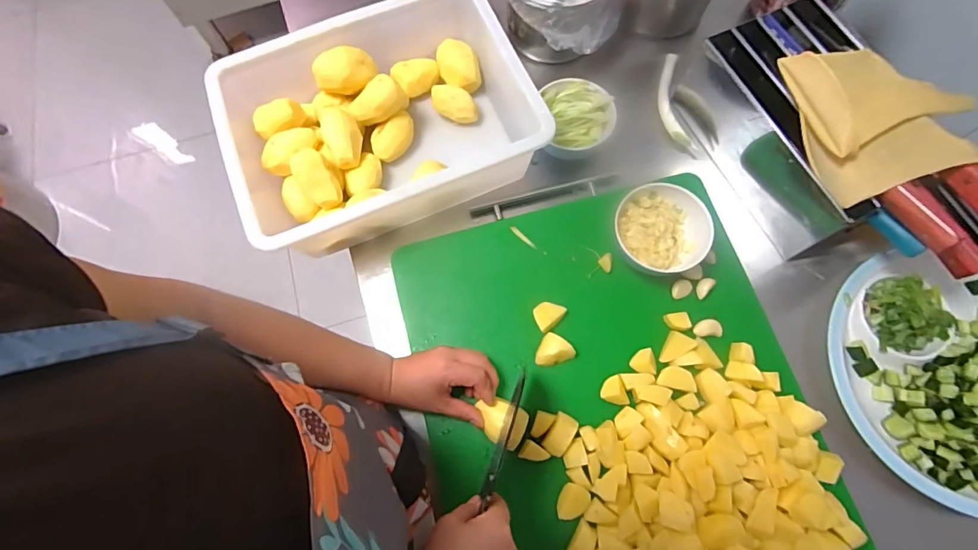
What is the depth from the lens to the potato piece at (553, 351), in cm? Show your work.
Opposite edges: (535, 352), (575, 352)
Actual size parallel to the image plane ≈ 4.6 cm
Size in the image = 575 − 535 = 40 px
Focal length ≈ 470 px
Distance = focal length × actual size / size in the image = 470 × 4.6 / 40 = 54.0 cm
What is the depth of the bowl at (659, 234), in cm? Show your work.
Opposite edges: (614, 227), (714, 227)
Actual size parallel to the image plane ≈ 11.8 cm
Size in the image = 714 − 614 = 100 px
Distance = focal length × actual size / size in the image = 470 × 11.8 / 100 = 55.5 cm
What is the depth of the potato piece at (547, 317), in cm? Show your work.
Opposite edges: (564, 306), (540, 331)
Actual size parallel to the image plane ≈ 4.1 cm
Size in the image = √((564 − 540)² + (331 − 306)²) = 35 px
Distance = focal length × actual size / size in the image = 470 × 4.1 / 35 = 55.1 cm
